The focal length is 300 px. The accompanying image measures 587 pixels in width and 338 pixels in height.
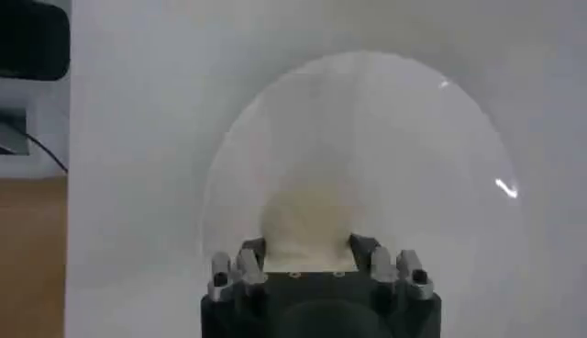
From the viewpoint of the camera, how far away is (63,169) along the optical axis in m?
0.72

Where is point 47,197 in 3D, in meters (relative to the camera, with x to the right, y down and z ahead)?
(-0.628, 0.055, 0.755)

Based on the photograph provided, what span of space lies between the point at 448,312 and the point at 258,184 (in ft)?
0.79

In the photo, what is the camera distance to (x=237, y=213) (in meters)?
0.26

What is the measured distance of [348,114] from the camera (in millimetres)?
283

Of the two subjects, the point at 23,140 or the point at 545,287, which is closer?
the point at 545,287

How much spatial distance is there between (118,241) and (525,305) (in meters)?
0.42

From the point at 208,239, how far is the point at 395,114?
0.21 metres

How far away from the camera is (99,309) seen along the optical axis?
0.24 metres

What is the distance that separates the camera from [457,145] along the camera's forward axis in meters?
0.31

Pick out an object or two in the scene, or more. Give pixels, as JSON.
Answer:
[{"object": "bun", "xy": [305, 218]}]

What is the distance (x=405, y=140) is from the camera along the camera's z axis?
298mm

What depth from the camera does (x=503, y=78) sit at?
335 mm

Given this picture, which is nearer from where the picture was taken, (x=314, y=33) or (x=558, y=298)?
(x=314, y=33)

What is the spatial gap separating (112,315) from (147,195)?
101mm

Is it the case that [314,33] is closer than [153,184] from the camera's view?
No

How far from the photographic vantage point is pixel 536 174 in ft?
1.12

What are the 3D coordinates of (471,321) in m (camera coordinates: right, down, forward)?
(0.187, 0.156, 0.322)
